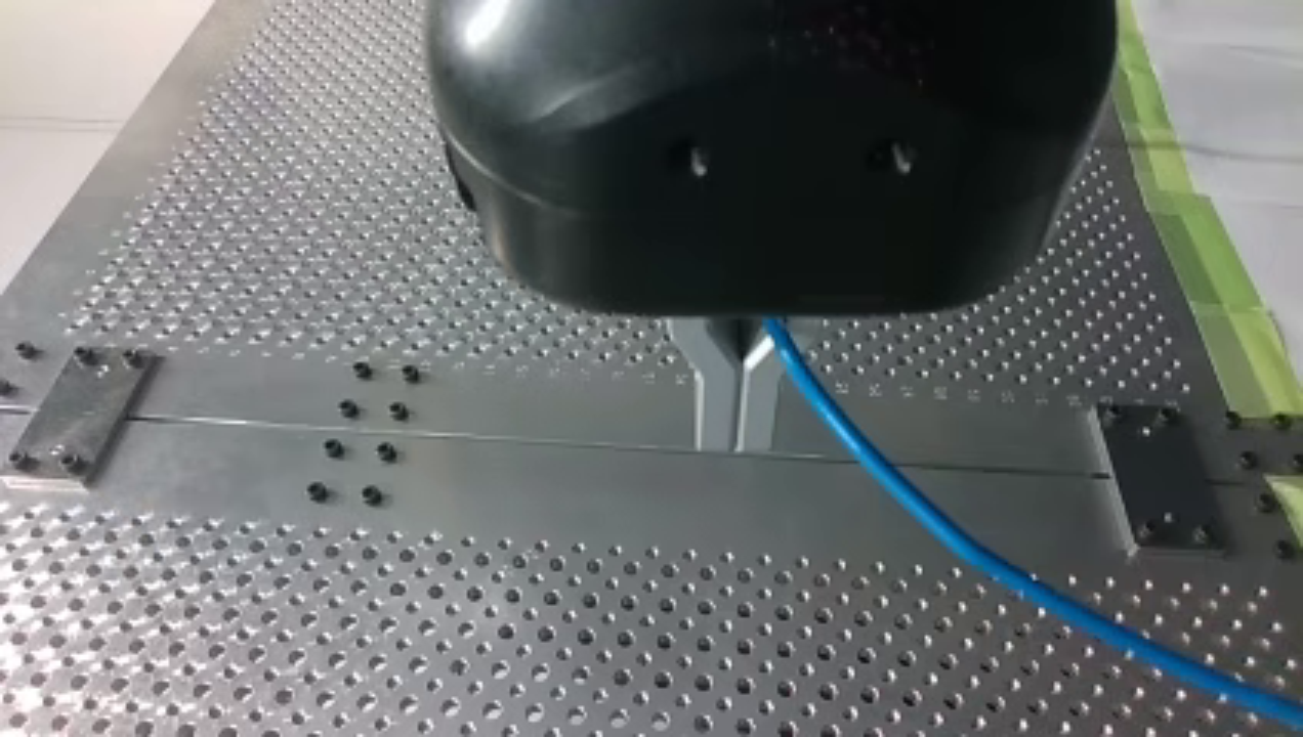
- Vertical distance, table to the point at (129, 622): 0.0 cm
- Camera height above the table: 43.8 cm
